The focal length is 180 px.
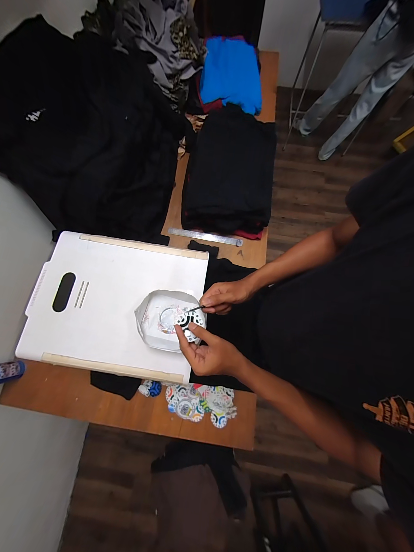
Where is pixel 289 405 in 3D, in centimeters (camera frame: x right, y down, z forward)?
(14.9, 23.3, 33.4)

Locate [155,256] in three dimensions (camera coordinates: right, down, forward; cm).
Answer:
(-16.9, -6.4, 60.3)

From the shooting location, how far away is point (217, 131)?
76.1cm

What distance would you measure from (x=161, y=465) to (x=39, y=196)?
111.2 centimetres

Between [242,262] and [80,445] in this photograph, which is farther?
[80,445]

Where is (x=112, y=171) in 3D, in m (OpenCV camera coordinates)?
(-0.294, -0.325, 0.576)

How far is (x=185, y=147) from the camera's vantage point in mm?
918

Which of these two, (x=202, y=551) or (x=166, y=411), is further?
(x=202, y=551)

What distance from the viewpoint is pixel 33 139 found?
0.489 m

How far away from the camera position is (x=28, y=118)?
522 mm

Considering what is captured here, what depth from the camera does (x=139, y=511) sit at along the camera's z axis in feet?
3.945

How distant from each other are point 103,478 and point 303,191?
2.800 metres

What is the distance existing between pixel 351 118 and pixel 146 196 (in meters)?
1.964

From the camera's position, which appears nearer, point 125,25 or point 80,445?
point 125,25

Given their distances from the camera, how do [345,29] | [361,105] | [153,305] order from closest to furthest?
[153,305] < [345,29] < [361,105]

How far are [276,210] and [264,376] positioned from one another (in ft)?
5.450

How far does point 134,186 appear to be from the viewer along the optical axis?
2.108 feet

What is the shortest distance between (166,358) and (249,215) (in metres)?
0.574

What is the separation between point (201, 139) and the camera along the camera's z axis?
2.469 feet

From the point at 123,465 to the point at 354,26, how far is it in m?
3.387

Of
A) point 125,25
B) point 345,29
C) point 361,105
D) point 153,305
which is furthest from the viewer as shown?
point 361,105

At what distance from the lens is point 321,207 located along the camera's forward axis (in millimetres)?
1734

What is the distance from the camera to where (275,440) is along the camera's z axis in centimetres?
128.2
